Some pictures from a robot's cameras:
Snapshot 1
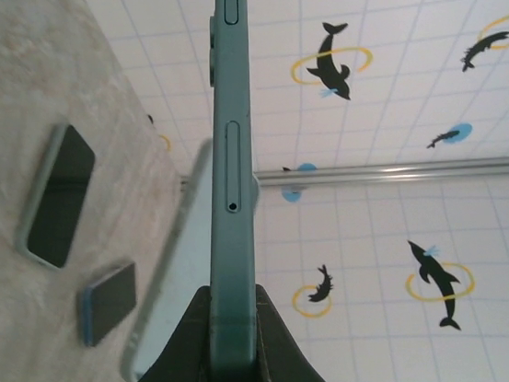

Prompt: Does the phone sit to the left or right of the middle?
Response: Left.

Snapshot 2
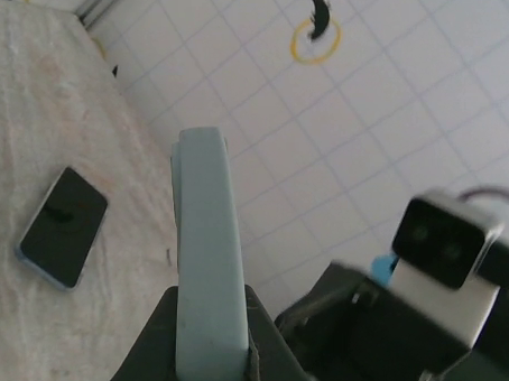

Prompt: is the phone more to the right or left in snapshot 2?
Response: Left.

